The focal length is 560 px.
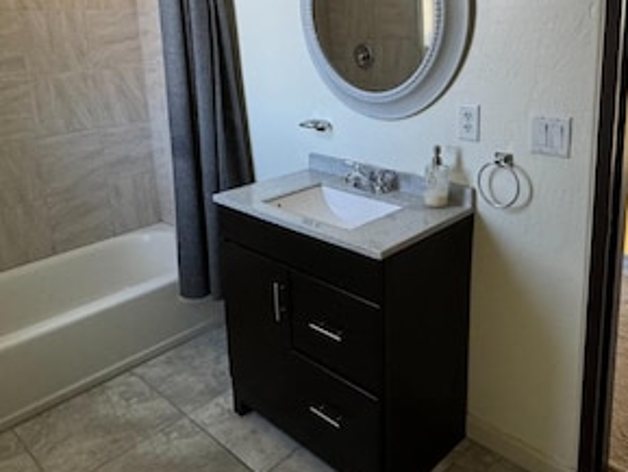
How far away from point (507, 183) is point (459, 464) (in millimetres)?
979

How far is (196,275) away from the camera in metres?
2.63

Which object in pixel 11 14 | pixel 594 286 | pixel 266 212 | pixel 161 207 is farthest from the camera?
pixel 161 207

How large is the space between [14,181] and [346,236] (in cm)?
187

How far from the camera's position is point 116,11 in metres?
2.80

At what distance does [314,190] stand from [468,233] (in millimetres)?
640

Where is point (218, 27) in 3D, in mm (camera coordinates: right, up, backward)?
(-401, 907, -2340)

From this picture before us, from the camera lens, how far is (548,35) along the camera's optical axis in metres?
1.42

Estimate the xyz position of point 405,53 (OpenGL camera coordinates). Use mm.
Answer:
(311, 620, -1778)

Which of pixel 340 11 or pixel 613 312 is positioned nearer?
pixel 613 312

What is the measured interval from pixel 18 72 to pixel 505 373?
2420 mm

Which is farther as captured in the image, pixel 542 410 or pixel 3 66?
pixel 3 66

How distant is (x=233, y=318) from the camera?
7.08 feet

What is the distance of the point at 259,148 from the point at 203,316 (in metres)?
0.88

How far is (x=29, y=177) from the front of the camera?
2.80 meters

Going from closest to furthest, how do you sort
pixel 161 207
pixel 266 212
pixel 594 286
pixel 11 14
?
1. pixel 594 286
2. pixel 266 212
3. pixel 11 14
4. pixel 161 207

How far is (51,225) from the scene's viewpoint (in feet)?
9.62

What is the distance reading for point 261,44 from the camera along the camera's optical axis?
2309 millimetres

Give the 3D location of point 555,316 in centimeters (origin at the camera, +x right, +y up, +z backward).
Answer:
(74, -23, -169)

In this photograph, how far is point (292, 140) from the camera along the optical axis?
238 centimetres

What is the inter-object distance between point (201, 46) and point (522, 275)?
1.57m

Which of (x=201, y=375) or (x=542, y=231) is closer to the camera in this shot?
(x=542, y=231)

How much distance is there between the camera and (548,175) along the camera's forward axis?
5.12 feet
